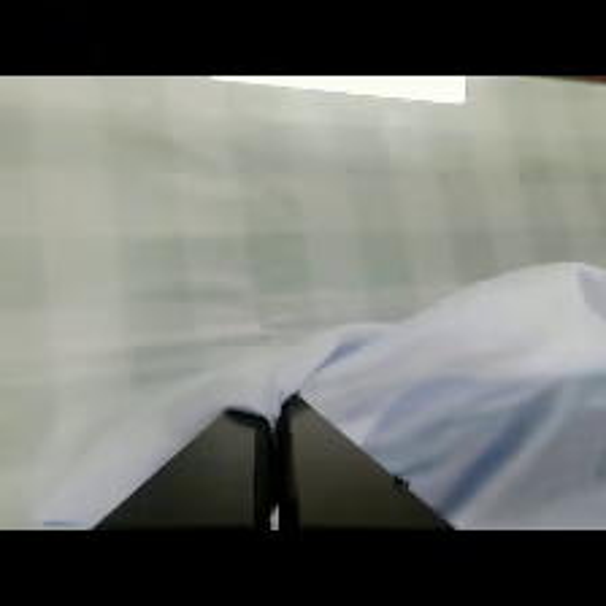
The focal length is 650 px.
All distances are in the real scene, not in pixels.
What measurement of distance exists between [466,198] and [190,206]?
0.214 metres

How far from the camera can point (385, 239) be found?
1.447 ft

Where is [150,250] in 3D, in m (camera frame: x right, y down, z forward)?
(-0.075, -0.036, 0.371)

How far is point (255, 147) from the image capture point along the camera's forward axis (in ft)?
1.368

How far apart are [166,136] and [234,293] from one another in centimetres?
10.4

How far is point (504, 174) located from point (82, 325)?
1.117 feet

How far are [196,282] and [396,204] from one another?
0.161 m

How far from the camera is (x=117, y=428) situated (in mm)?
338

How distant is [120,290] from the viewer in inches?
14.08

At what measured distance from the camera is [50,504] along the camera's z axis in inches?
12.44

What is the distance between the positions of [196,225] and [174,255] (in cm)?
2.4

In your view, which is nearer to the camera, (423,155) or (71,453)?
(71,453)

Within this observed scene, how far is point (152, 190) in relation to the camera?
1.246ft

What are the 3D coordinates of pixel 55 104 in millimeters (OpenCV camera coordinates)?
(-128, -118, 367)

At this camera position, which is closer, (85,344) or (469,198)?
(85,344)

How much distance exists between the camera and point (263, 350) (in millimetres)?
385

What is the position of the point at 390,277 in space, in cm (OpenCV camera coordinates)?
(7.3, -2.4, 43.5)

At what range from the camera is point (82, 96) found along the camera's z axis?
0.376 m

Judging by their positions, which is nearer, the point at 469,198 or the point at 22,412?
the point at 22,412

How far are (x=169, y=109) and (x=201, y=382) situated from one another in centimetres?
16.9

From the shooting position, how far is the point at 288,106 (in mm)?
435
